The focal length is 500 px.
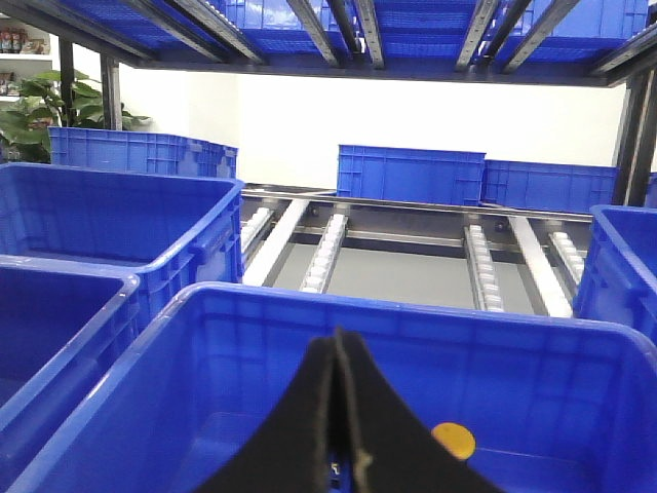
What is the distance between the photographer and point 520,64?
1765 mm

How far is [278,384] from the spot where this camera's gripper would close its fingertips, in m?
0.43

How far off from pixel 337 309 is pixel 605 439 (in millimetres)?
271

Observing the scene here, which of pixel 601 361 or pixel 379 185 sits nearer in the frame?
pixel 601 361

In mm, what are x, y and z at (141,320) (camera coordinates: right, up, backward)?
(-192, -85, -508)

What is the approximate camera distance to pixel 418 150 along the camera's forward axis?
1399mm

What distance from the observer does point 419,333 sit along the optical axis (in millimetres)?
471

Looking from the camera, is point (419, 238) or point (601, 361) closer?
point (601, 361)

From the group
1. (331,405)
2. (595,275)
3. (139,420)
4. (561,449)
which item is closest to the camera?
(331,405)

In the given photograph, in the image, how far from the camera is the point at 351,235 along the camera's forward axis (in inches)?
43.83

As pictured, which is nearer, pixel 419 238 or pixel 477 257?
pixel 477 257

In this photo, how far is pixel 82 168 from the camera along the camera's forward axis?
0.83 metres

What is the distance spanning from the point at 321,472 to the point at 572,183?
1755mm

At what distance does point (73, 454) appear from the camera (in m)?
0.32

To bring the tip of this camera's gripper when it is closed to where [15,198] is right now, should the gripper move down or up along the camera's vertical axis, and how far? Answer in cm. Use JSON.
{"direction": "up", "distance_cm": 9.4}

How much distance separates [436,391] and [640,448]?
170mm

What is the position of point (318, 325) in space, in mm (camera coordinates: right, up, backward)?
(-13, -86, -486)

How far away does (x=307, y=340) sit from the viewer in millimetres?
496

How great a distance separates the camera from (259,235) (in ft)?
3.44

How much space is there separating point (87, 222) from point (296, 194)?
17.59 inches

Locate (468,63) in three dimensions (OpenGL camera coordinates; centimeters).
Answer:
(47.9, 60.7, -178.0)

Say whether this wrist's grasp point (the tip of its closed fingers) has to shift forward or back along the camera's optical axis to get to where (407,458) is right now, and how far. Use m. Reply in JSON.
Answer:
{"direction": "back", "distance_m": 0.049}

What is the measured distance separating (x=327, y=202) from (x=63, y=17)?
102.8 cm

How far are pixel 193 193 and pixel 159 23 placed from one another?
897 mm

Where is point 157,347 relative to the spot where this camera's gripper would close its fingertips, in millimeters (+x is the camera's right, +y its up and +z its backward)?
(-148, -62, -309)

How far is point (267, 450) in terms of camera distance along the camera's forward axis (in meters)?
0.07

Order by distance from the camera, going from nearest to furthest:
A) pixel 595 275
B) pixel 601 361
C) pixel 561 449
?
pixel 601 361
pixel 561 449
pixel 595 275
